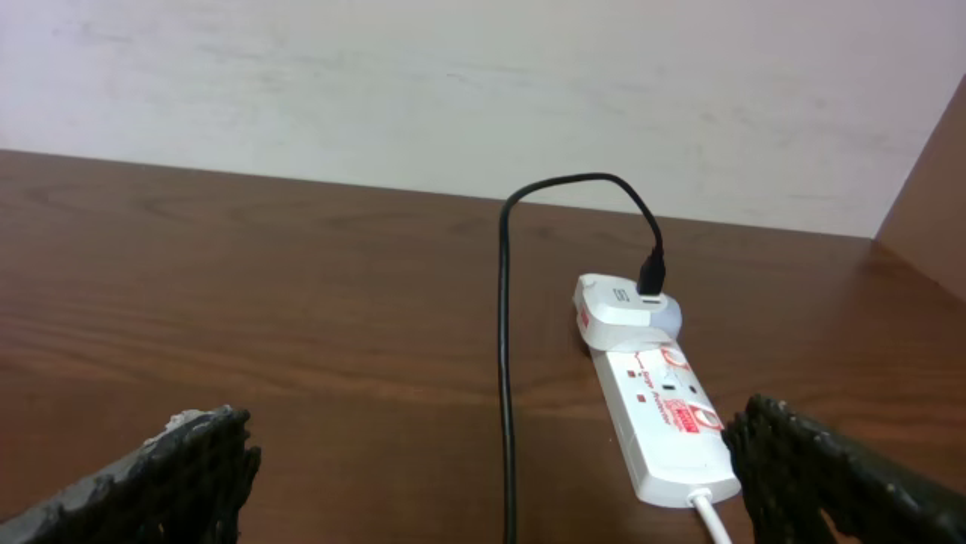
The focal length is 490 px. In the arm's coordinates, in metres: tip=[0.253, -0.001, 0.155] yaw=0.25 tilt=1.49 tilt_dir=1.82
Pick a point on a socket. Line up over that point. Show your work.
Socket: at (664, 419)
Spot straight below the gripper: below the picture
Gap right in the picture ~ 0.126 m
Gap up in the picture ~ 0.151 m
Picture right, in the arm's axes = (cos(yaw), sin(yaw)) = (cos(0.25), sin(0.25)) = (0.969, 0.247)
Picture up, in the arm's axes = (-sin(yaw), cos(yaw)) = (-0.247, 0.969)
Move = gap right * picture right + gap up * picture up = 0.126 * (0.969, 0.247) + 0.151 * (-0.247, 0.969) = (0.085, 0.177) m
Goal = tip + move = (0.253, -0.001) + (0.085, 0.177) = (0.338, 0.176) m
Distance to move = sqrt(0.085**2 + 0.177**2) = 0.196 m
Lined up already (within 0.02 m)? 0.196 >= 0.02, so no
